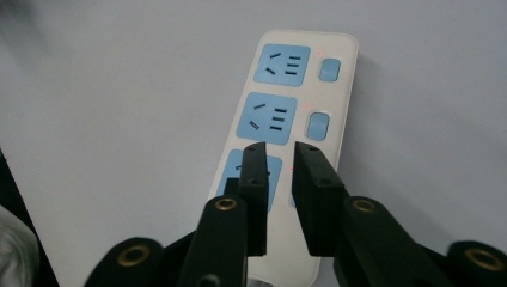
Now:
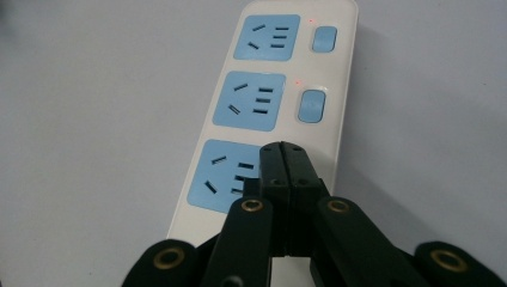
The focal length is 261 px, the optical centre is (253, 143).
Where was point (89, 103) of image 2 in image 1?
[117, 107]
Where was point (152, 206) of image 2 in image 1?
[178, 201]
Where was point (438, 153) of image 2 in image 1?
[416, 167]
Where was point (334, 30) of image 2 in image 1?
[338, 63]
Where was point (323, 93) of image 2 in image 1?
[327, 116]
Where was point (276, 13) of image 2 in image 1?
[290, 44]
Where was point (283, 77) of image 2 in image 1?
[295, 100]
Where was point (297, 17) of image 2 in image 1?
[307, 49]
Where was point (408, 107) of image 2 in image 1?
[395, 127]
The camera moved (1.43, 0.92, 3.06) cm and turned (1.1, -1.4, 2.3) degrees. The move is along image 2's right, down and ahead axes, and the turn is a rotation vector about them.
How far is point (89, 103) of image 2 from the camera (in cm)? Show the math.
In image 1: (117, 107)
Lens distortion: small
Without the rotation = (117, 107) rotated by (-1.1, 1.4, -2.3) degrees = (124, 118)
Shift in x = 124 - 89 = 35 px
Pixels from centre = 124 - 253 = -129 px
Depth = (focal length * move right - pixels from centre * move ahead) / shift = (261 * 1.43 - (-129) * 3.06) / 35 = (373.23 - (-394.74)) / 35 = 767.97 / 35 = 21.9 cm
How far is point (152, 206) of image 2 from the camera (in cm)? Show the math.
In image 1: (178, 201)
Lens distortion: small
Without the rotation = (178, 201) rotated by (-1.1, 1.4, -2.3) degrees = (187, 209)
Shift in x = 187 - 152 = 35 px
Pixels from centre = 187 - 253 = -66 px
Depth = (focal length * move right - pixels from centre * move ahead) / shift = (261 * 1.43 - (-66) * 3.06) / 35 = (373.23 - (-201.96)) / 35 = 575.19 / 35 = 16.4 cm
